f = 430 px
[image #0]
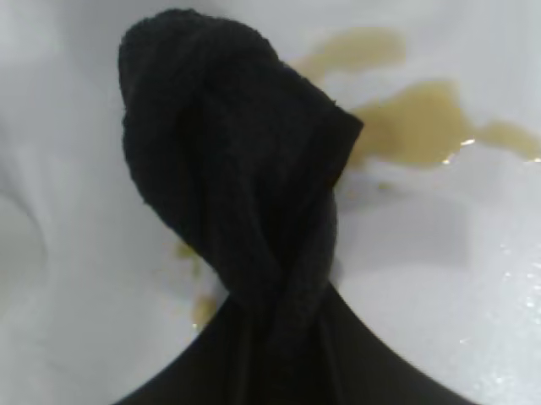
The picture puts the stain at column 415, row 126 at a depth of 6 inches.
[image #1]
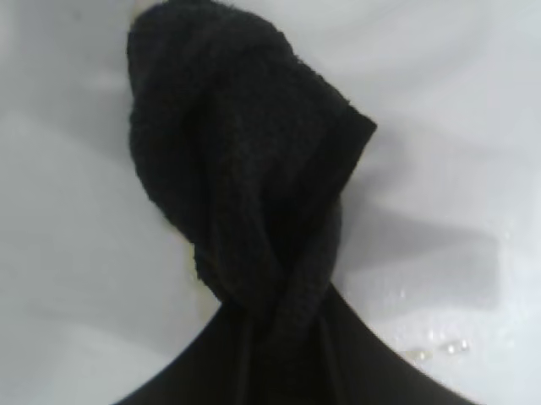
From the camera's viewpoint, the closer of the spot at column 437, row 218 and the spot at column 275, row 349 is the spot at column 275, row 349.
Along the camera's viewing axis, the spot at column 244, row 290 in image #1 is 4 inches out.
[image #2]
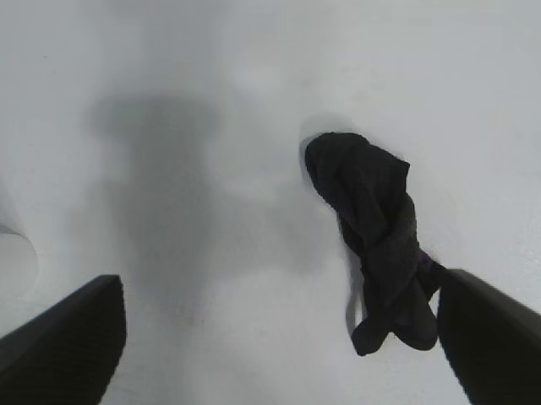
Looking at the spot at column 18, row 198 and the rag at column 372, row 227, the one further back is the spot at column 18, row 198.
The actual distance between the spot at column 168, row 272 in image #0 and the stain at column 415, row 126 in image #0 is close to 4 inches.
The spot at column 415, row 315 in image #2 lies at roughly 9 inches from the camera.
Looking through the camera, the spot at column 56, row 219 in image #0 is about 7 inches away.
